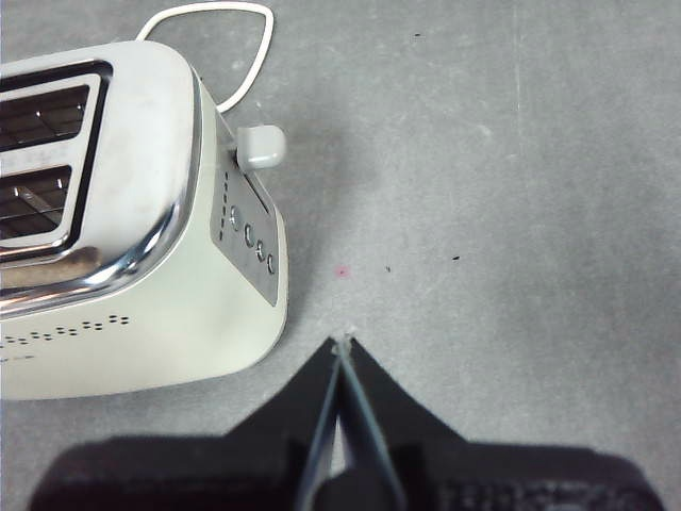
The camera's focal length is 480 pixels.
How far are the fingers' ends from the toaster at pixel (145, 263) in millimeters?
Answer: 118 millimeters
